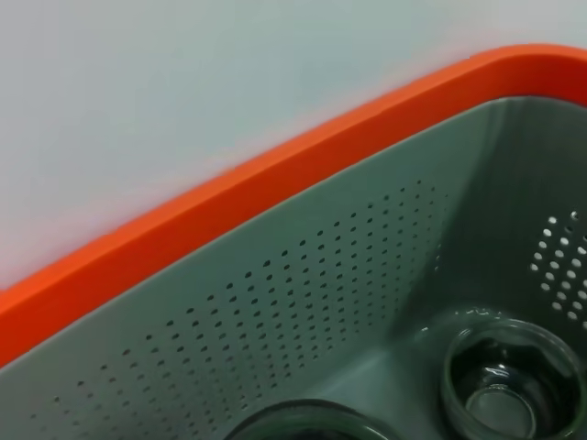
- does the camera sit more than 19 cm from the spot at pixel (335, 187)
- yes
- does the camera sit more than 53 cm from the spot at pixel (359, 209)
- no
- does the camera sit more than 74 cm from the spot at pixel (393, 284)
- no
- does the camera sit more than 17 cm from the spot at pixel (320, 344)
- yes
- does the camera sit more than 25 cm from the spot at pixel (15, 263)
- no
